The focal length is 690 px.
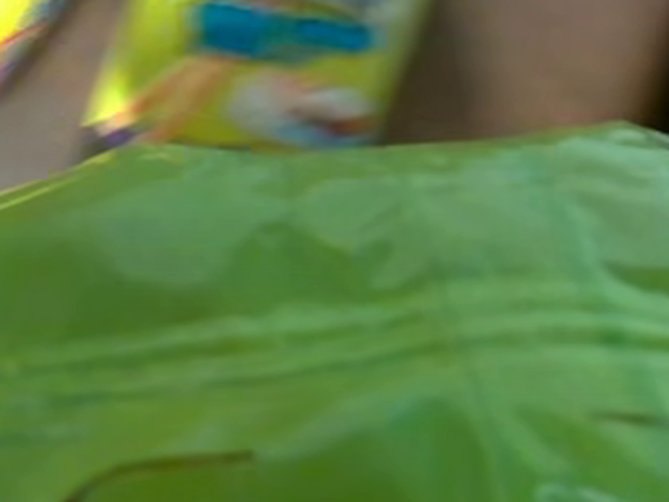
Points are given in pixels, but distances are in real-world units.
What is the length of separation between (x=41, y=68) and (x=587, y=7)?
0.634 feet

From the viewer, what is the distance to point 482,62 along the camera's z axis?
25.2cm

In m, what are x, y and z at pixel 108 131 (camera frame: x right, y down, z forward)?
(-0.061, -0.032, 0.181)

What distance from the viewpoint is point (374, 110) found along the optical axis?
20.9 cm

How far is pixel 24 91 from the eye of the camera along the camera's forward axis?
0.649 ft

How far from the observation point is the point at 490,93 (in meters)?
0.254

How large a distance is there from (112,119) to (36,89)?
37 millimetres

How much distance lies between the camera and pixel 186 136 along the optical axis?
18.7 cm

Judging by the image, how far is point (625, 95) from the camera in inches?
10.79

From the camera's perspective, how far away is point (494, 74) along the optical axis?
0.833 ft

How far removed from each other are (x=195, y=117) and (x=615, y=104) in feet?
0.550

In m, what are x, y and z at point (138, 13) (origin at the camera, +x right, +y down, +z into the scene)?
(-0.053, -0.064, 0.182)

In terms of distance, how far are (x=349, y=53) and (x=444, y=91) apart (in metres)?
0.057

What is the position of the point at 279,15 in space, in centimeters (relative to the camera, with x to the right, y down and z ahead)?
(-1.6, -6.5, 19.3)

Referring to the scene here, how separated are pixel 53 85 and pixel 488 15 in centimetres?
15.0

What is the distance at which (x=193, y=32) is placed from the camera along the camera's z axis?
185 mm

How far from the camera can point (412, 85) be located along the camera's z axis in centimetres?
24.3
